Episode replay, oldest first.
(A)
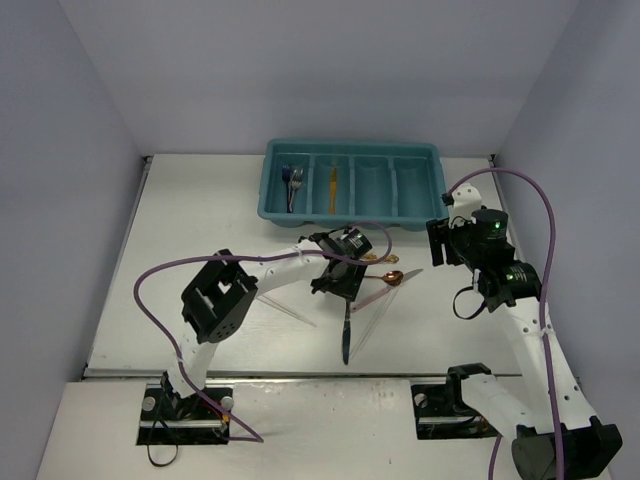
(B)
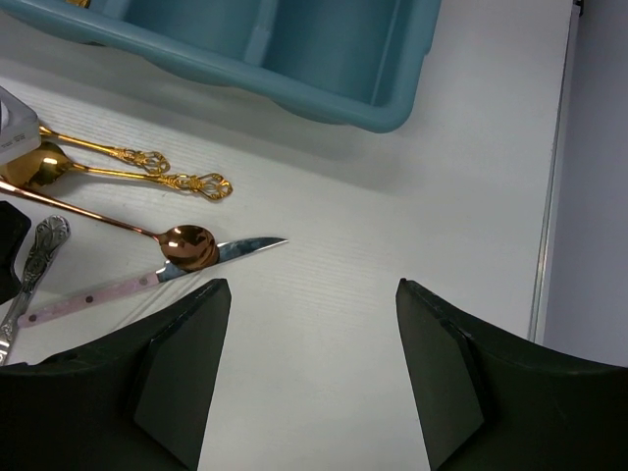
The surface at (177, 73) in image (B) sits 36 cm from the camera.
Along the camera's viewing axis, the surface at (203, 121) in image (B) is 37 cm out.
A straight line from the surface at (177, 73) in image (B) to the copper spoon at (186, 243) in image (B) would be 16 cm long.
